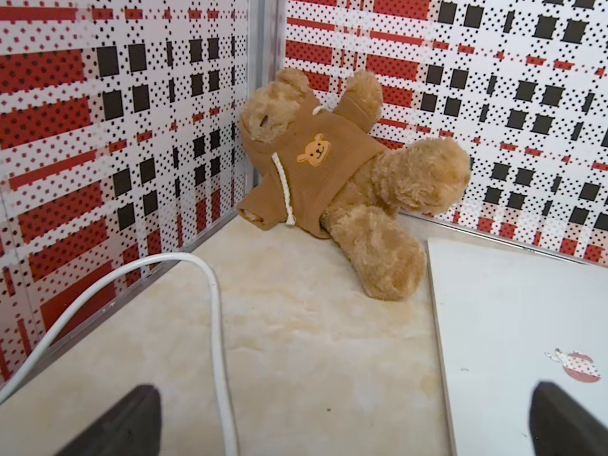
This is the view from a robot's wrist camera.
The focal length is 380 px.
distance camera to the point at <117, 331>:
0.316 m
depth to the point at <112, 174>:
0.364 m
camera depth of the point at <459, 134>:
0.487 m
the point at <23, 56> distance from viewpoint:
0.267 m
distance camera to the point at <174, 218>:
0.464 m
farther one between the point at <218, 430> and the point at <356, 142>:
the point at <356, 142>
